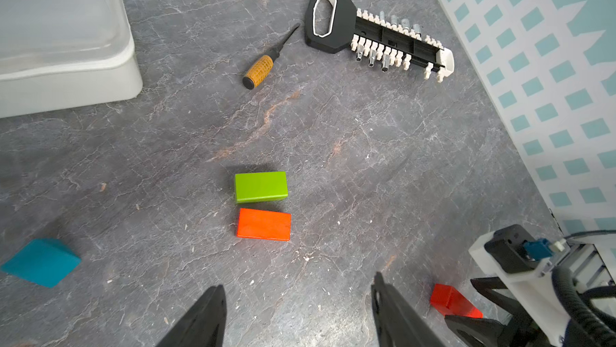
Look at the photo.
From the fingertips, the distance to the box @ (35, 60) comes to 265 mm.
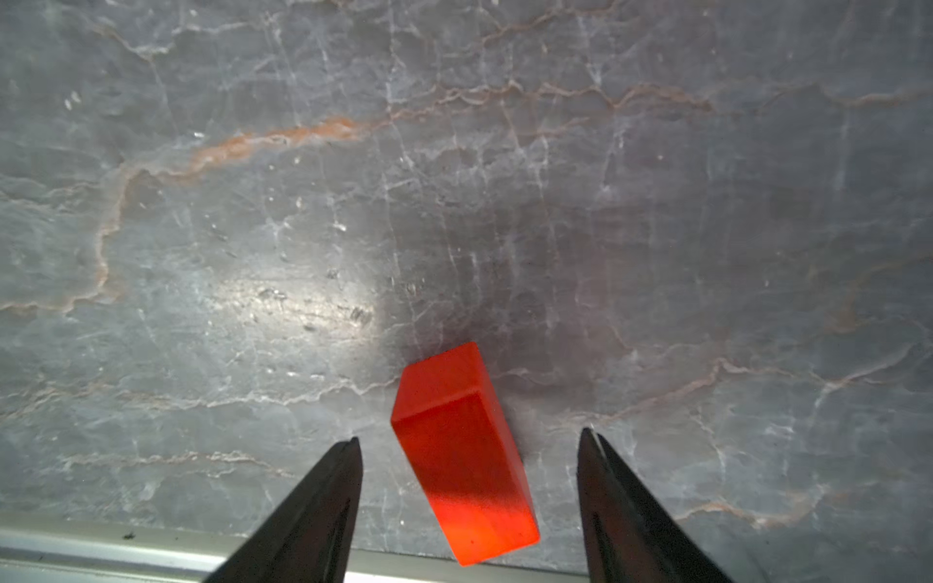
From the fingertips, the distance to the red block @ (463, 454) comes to 4 mm.
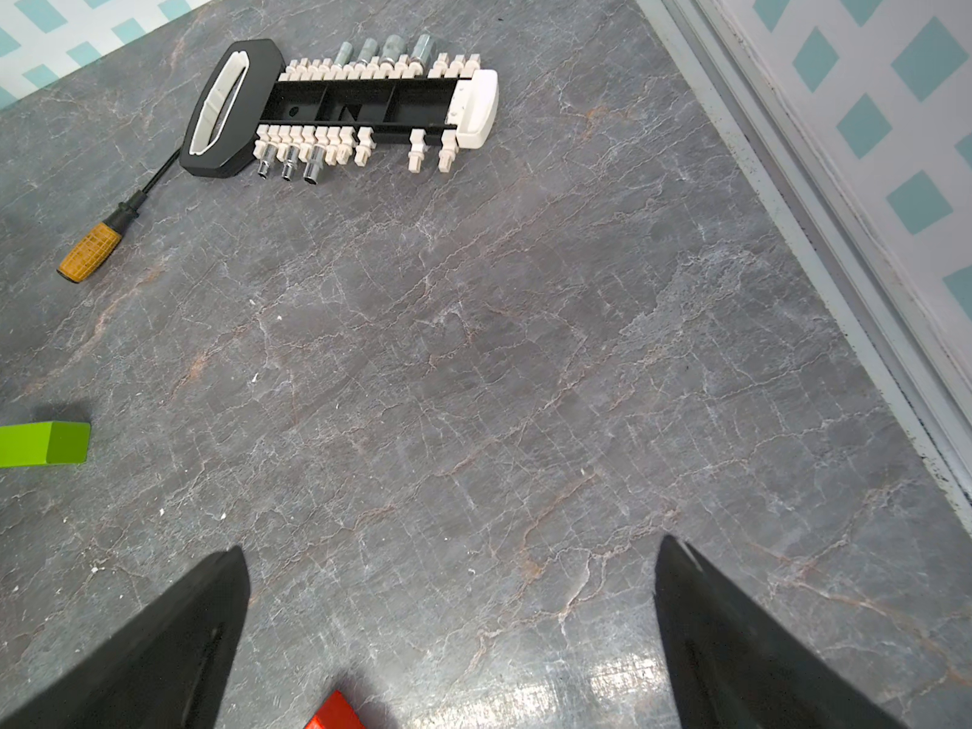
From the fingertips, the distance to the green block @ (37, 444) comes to 367 mm.
